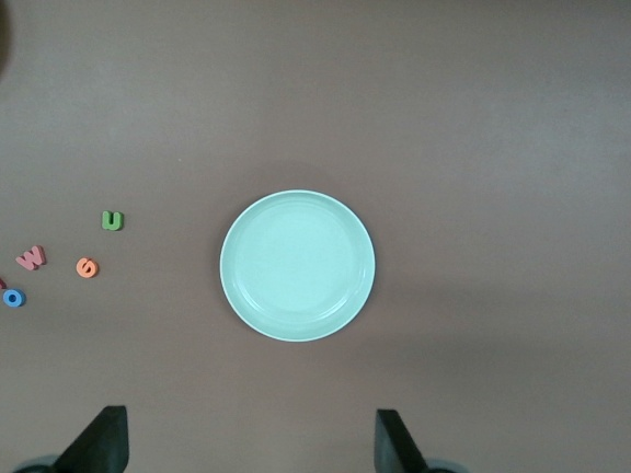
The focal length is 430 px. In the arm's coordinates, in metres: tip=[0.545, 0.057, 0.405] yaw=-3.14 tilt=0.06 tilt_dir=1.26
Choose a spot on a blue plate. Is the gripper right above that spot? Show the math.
Blue plate: at (298, 257)
Spot straight below the gripper: (277, 256)
Offset right in the picture ~ 0.028 m
Offset up in the picture ~ -0.002 m
Picture right, in the arm's axes = (cos(yaw), sin(yaw)) = (cos(-3.14), sin(-3.14)) = (-1.000, -0.002)
Picture up, in the arm's axes = (-sin(yaw), cos(yaw)) = (0.002, -1.000)
Move = offset right * picture right + offset up * picture up = 0.028 * (-1.000, -0.002) + (-0.002) * (0.002, -1.000) = (-0.028, 0.002) m
Target = tip + move = (0.545, 0.057) + (-0.028, 0.002) = (0.517, 0.059) m
Length of the move = sqrt((-0.028)**2 + 0.002**2) = 0.028 m
Lined up (within 0.02 m)? 0.028 >= 0.02, so no
